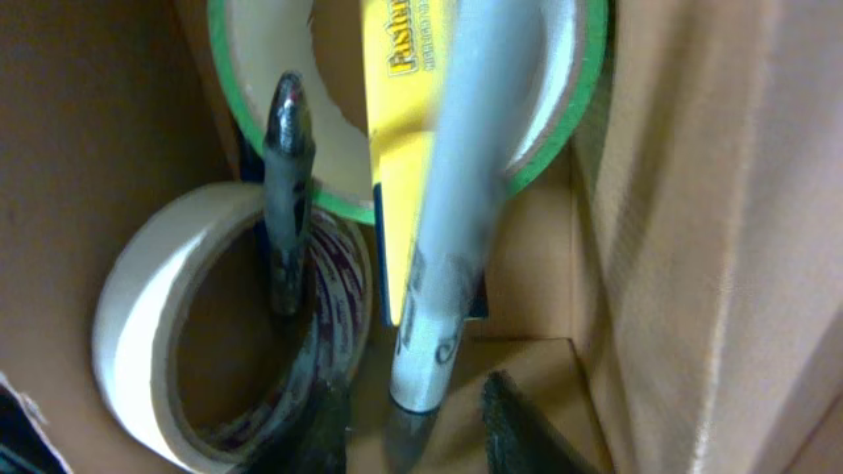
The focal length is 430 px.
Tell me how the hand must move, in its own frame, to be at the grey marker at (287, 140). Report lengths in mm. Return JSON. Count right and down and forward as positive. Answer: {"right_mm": -31, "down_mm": -50, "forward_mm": 29}
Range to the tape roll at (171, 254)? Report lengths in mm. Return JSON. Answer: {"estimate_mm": 106}
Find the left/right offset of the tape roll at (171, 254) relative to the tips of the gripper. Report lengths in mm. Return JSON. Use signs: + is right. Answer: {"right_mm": -61}
